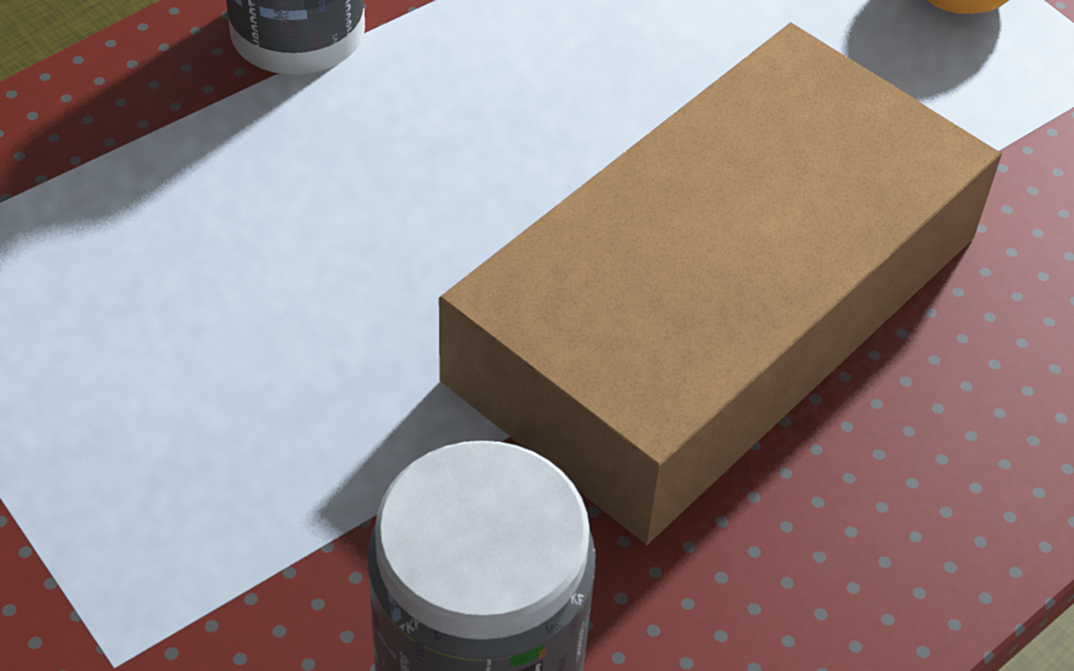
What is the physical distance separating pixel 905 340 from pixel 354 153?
282 mm

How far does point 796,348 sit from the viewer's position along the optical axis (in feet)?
2.62

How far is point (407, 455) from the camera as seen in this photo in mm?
822

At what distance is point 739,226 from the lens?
32.65 inches

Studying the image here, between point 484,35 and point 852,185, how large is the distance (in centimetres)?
23.6

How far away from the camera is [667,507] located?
789mm

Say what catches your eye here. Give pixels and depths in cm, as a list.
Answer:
- jar (481,564): 64.3 cm

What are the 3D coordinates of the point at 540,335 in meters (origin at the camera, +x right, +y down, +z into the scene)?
(0.002, 0.000, 0.788)

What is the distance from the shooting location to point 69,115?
37.03 inches

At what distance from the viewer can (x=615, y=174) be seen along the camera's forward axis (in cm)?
84.6

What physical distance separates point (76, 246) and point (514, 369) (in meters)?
0.24

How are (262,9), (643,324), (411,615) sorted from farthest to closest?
(262,9)
(643,324)
(411,615)

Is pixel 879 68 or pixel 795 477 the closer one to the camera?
pixel 795 477

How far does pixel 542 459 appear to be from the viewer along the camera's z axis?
2.203ft

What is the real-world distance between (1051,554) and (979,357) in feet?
0.35

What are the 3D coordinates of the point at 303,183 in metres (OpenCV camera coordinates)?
(-0.113, -0.074, 0.918)

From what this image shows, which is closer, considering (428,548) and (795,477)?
(428,548)

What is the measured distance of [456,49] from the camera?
3.211ft
